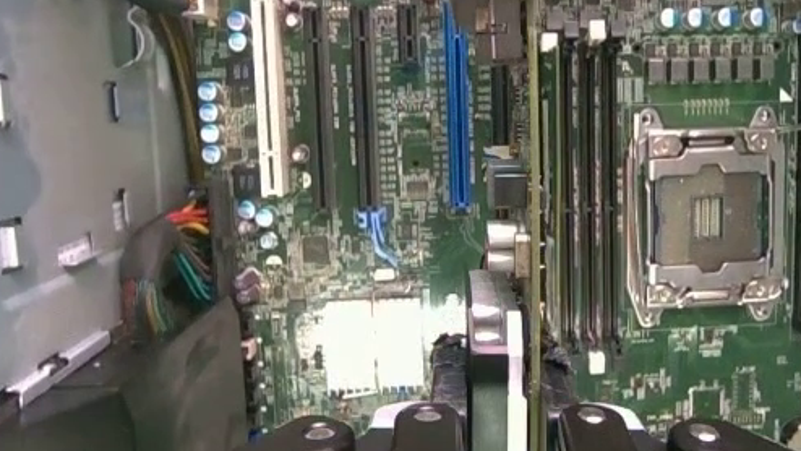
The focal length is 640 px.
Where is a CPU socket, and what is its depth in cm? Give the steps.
Pixel: (704, 226)
Endpoints: (704, 128), (704, 305)
Size in pixels = 305 - 128 = 177 px
Physical size ~ 8.3 cm
Depth = focal length * physical size / size in pixels = 640 * 8.3 / 177 = 30.0 cm
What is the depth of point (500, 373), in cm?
12.8
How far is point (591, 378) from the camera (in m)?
0.305
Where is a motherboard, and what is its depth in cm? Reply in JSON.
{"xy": [715, 39], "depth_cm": 29.2}
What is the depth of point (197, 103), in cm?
28.0
